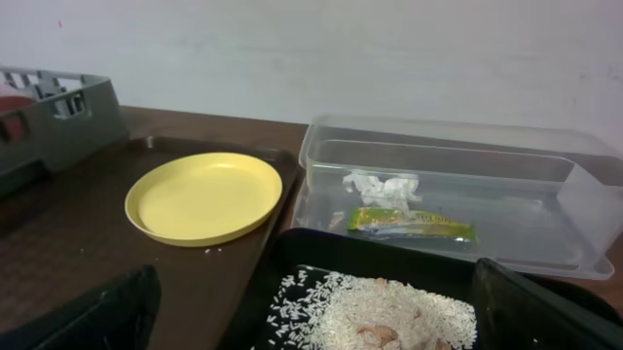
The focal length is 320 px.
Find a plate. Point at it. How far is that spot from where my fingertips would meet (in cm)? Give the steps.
Where the fingertips would meet: at (307, 289), depth: about 9.5 cm
Plate: at (204, 198), depth: about 40.0 cm
Ahead = object depth - fingertip depth = 40.0 - 9.5 = 30.5 cm
Right of the fingertips: about -13.1 cm
Down from the fingertips: about -0.3 cm
Total distance = sqrt(ahead^2 + right^2 + down^2) = sqrt(30.5^2 + (-13.1)^2 + (-0.3)^2) = 33.2 cm
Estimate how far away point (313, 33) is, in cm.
53.2
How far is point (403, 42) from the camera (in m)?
0.51
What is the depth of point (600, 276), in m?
0.30
